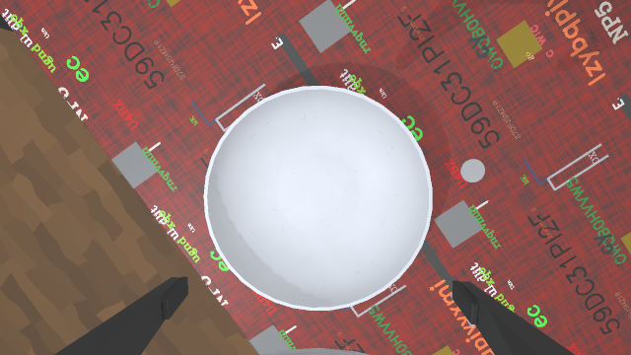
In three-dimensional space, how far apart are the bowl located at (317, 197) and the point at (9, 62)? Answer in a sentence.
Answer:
The distance separating the bowl located at (317, 197) and the point at (9, 62) is roughly 122.9 cm.
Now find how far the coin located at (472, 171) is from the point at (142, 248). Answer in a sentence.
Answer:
The vector from the point at (142, 248) to the coin located at (472, 171) has a length of 110.6 cm.
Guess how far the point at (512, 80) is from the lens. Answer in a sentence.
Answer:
In this image, the depth of the point at (512, 80) is roughly 37.4 cm.
